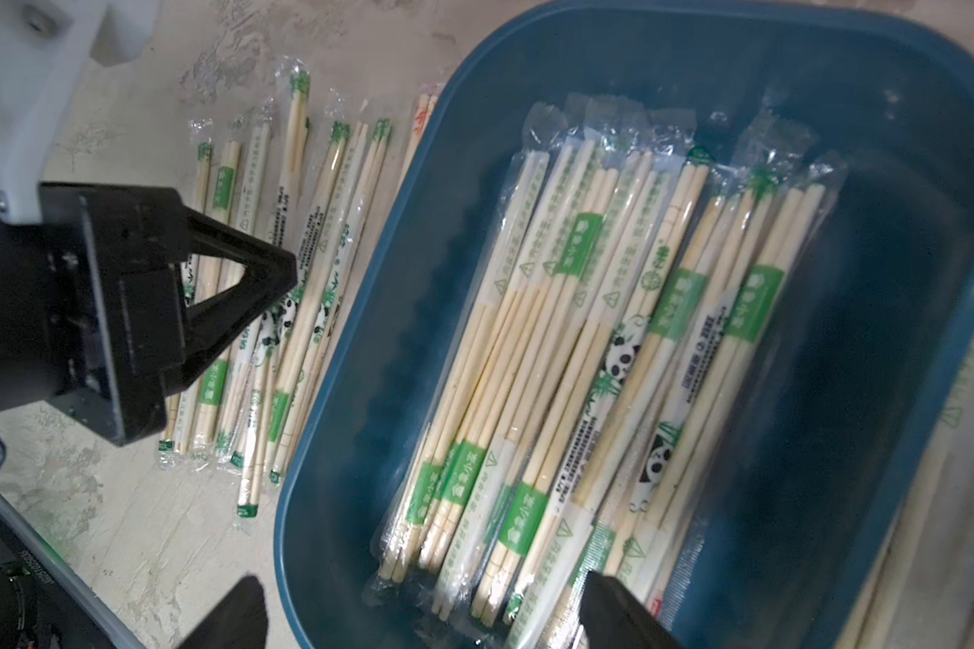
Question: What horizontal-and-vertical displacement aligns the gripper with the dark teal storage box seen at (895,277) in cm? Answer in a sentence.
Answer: Move the gripper 14.6 centimeters right and 4.4 centimeters up.

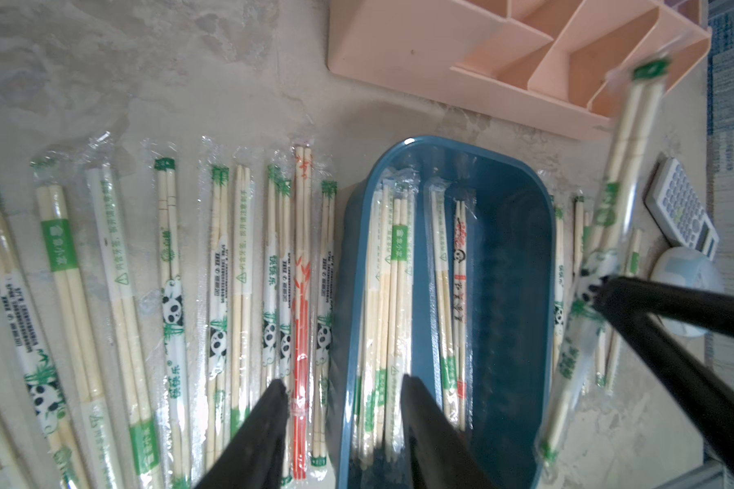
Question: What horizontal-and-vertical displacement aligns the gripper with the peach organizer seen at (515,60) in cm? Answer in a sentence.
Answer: Move the gripper 13.9 centimeters right and 10.9 centimeters up.

